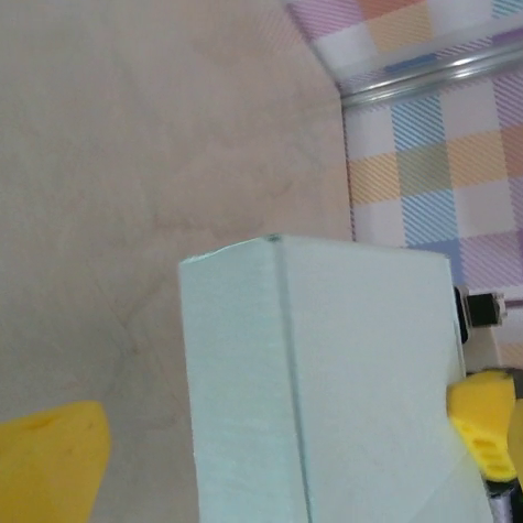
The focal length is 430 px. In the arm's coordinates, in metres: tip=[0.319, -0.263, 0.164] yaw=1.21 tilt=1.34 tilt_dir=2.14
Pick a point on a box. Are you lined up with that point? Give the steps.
Box: pixel (322, 380)
Where the gripper would land if it went straight down: left of the picture
Offset right in the picture ≈ 0.029 m
Offset up in the picture ≈ 0.014 m
Picture right, in the arm's axes = (cos(yaw), sin(yaw)) = (cos(1.21), sin(1.21)) = (0.353, 0.936)
Picture up, in the arm's axes = (-sin(yaw), cos(yaw)) = (-0.936, 0.353)
Move = offset right × picture right + offset up × picture up = 0.029 × (0.353, 0.936) + 0.014 × (-0.936, 0.353) = (-0.003, 0.032) m
Target = tip + move = (0.319, -0.263) + (-0.003, 0.032) = (0.316, -0.231) m
Distance to move = √((-0.003)² + 0.032²) = 0.032 m
Lined up (within 0.02 m)? 0.032 ≥ 0.02, so no
